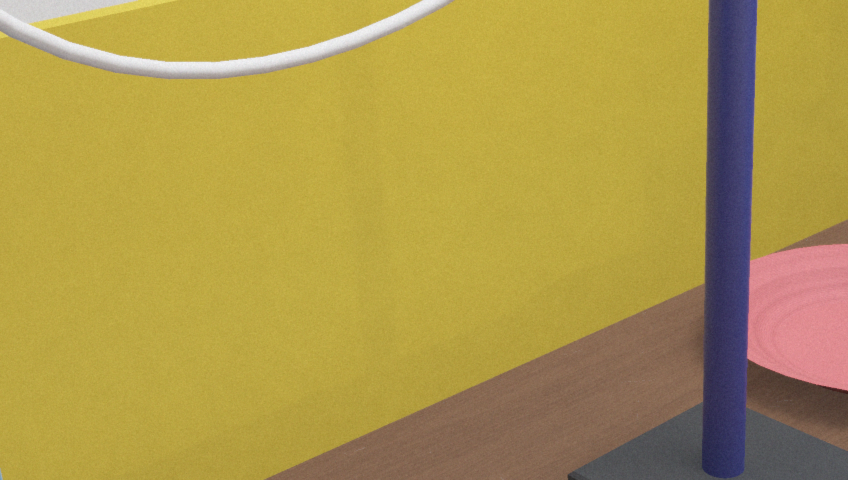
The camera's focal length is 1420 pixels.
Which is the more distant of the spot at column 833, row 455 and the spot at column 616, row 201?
spot at column 616, row 201

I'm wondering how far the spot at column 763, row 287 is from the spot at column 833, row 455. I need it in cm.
19.5

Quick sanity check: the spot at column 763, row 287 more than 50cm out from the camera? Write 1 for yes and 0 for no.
1

